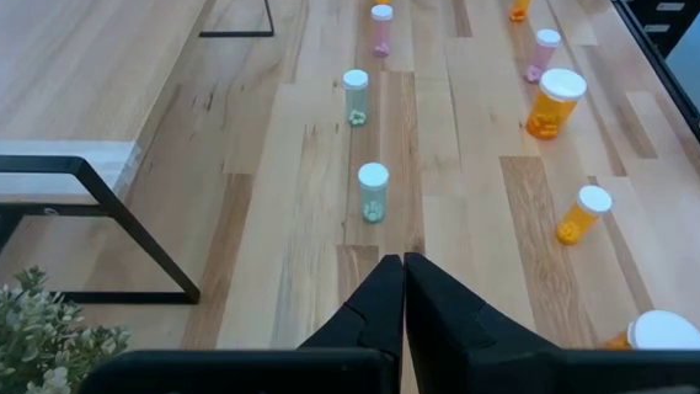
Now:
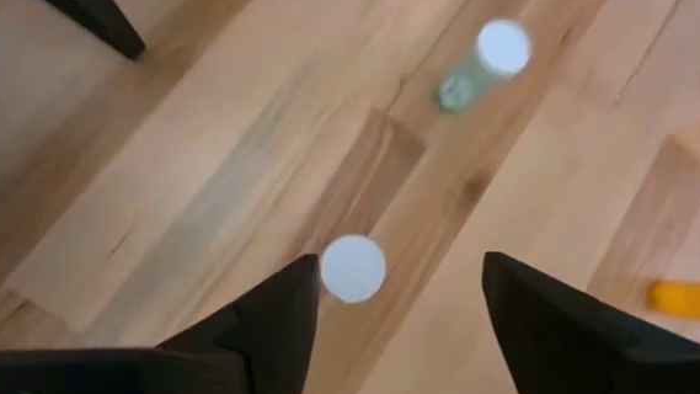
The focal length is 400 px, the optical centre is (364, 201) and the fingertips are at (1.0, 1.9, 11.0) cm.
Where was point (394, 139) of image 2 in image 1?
[358, 253]
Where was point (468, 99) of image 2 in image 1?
[380, 208]
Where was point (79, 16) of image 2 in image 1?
[168, 299]
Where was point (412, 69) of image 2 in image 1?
[344, 216]
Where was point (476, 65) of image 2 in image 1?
[371, 192]
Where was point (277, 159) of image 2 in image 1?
[302, 303]
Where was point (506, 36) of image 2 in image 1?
[371, 169]
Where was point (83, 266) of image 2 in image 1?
out of view
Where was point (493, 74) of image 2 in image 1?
[379, 188]
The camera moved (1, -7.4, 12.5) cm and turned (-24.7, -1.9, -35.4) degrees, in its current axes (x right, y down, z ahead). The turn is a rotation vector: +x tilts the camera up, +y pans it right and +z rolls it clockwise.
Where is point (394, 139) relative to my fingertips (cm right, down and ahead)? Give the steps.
In image 1: (358, 253)
Lens distortion: small
Without the rotation = (358, 253) rotated by (24.7, 1.9, 35.4) degrees = (394, 78)
Shift in y = 78 − 139 = -61 px
Pixels from centre = 78 − 201 = -123 px
Depth = (focal length × move down − pixels from centre × move ahead) ÷ shift = (400 × (-7.4) − (-123) × 12.5) ÷ (-61) = (-2960 − (-1537.5)) ÷ (-61) = -1422.5 ÷ (-61) = 23.3 cm
Right of the camera = (x − centre x) × depth ÷ focal length = (394 − 364) × 23.3 ÷ 400 = 1.7 cm
Down from the camera = (y − centre y) × depth ÷ focal length = (139 − 201) × 23.3 ÷ 400 = -3.6 cm
Offset = (right, down, depth) − fingertips = (1.7, -3.6, 23.3) − (1.0, 1.9, 11.0) = (0.7, -5.5, 12.3) cm
Would the fingertips close on that exact spot? no
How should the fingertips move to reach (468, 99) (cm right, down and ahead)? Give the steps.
In image 1: (380, 208)
Lens distortion: small
Without the rotation = (380, 208) rotated by (24.7, 1.9, 35.4) degrees = (442, 51)
Shift in y = 51 − 99 = -48 px
Pixels from centre = 51 − 201 = -150 px
Depth = (focal length × move down − pixels from centre × move ahead) ÷ shift = (400 × (-7.4) − (-150) × 12.5) ÷ (-48) = (-2960 − (-1875)) ÷ (-48) = -1085 ÷ (-48) = 22.6 cm
Right of the camera = (x − centre x) × depth ÷ focal length = (468 − 364) × 22.6 ÷ 400 = 5.9 cm
Down from the camera = (y − centre y) × depth ÷ focal length = (99 − 201) × 22.6 ÷ 400 = -5.8 cm
Offset = (right, down, depth) − fingertips = (5.9, -5.8, 22.6) − (1.0, 1.9, 11.0) = (4.9, -7.7, 11.6) cm
Would the fingertips close on that exact spot? no
